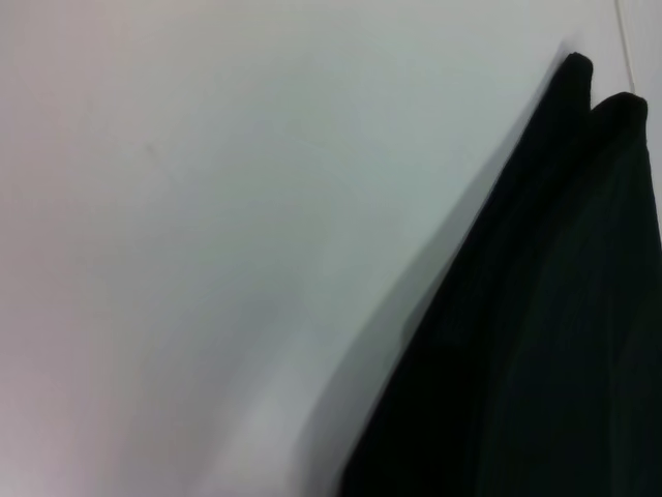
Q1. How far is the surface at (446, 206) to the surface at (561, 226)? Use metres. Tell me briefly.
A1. Looks like 0.05 m.

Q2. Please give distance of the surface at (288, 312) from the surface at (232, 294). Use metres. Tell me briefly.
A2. Around 0.02 m, point to point.

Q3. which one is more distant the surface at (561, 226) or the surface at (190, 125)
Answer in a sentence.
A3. That would be the surface at (561, 226).

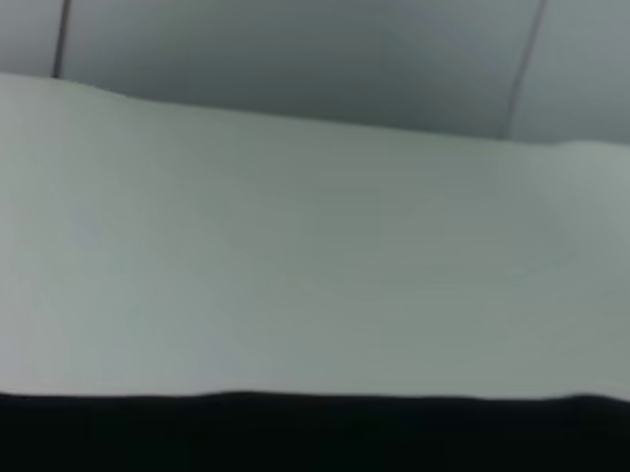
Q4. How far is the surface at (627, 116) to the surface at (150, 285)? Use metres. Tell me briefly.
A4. Looks like 0.54 m.

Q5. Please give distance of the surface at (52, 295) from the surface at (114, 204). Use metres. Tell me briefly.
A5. Around 0.12 m, point to point.

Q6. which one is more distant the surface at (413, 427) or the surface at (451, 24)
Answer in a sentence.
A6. That would be the surface at (451, 24).

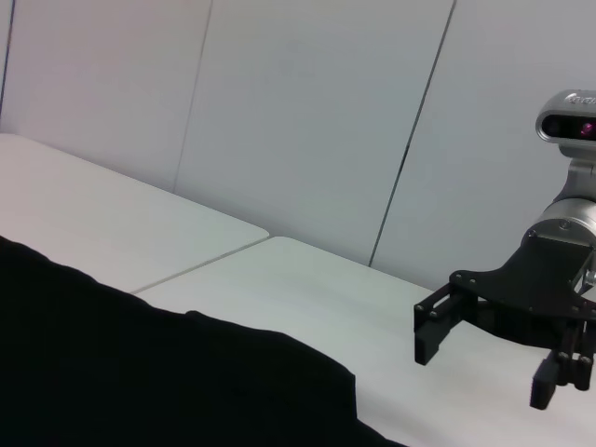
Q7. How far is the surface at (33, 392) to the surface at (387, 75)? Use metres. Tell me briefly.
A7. Looks like 0.65 m.

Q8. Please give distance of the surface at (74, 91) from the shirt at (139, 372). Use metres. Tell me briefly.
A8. Around 0.75 m, point to point.

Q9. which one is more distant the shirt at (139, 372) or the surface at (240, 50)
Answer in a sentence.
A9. That would be the surface at (240, 50).

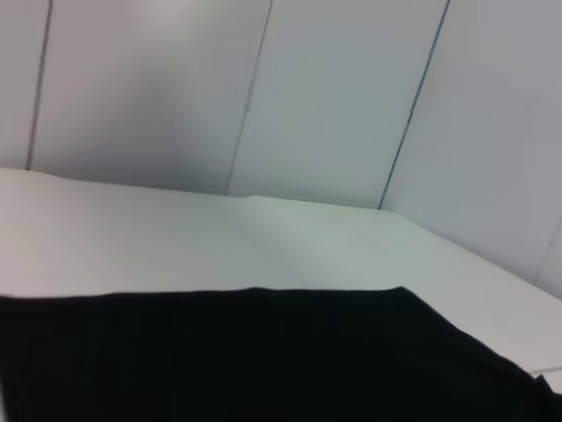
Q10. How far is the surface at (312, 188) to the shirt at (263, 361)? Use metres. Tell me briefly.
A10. Looks like 0.68 m.

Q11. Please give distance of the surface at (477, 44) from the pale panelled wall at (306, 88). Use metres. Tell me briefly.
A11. Around 0.36 m, point to point.

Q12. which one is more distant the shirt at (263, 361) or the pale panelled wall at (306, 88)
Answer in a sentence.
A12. That would be the pale panelled wall.

